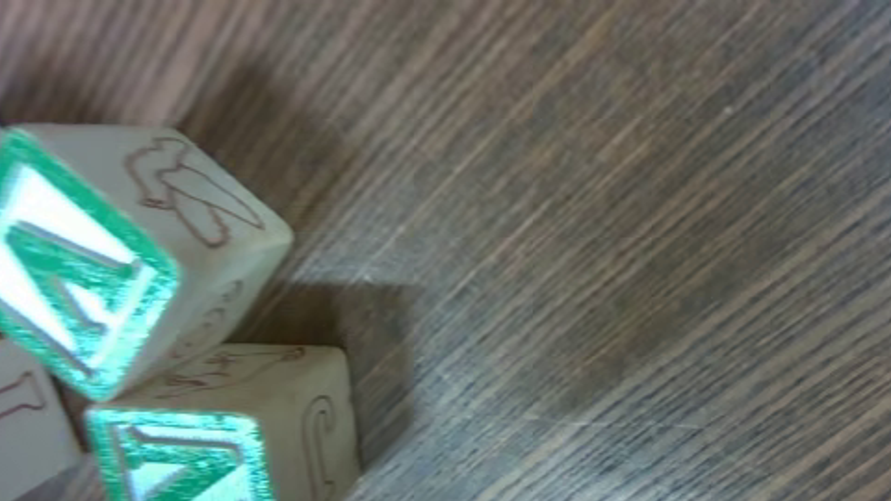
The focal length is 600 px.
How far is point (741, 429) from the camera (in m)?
0.108
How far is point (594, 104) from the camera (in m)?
0.094
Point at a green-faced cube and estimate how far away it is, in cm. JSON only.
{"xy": [121, 249], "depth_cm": 8.1}
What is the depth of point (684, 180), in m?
0.096
